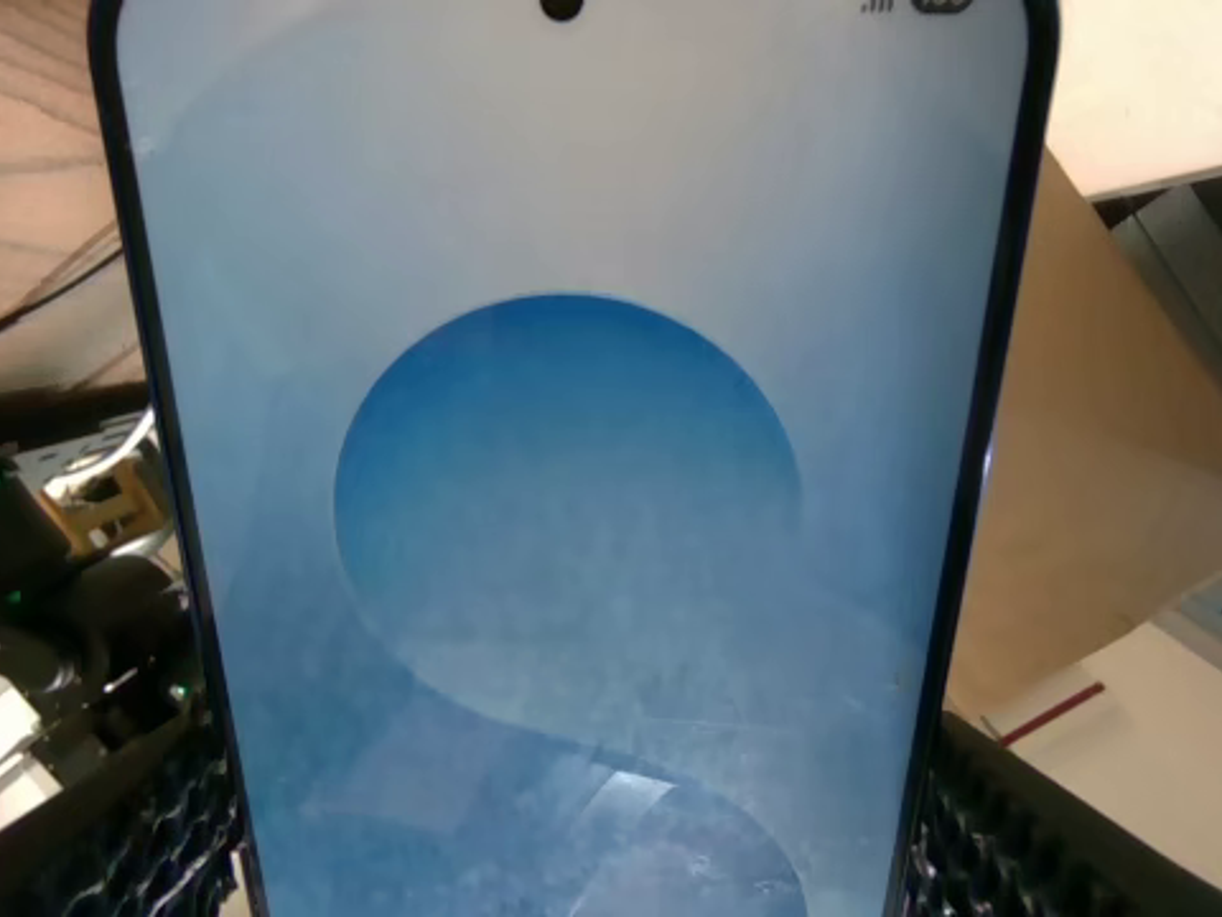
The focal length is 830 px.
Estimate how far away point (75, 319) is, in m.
0.429
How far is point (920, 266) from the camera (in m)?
0.070
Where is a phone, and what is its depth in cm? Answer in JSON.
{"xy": [579, 253], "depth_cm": 7.1}
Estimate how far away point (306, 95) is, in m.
0.067
